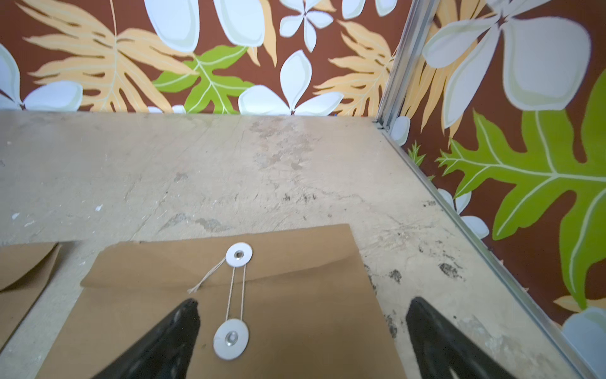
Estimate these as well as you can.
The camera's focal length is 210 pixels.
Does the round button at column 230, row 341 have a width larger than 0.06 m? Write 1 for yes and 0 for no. 0
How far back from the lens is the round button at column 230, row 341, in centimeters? 15.6 cm
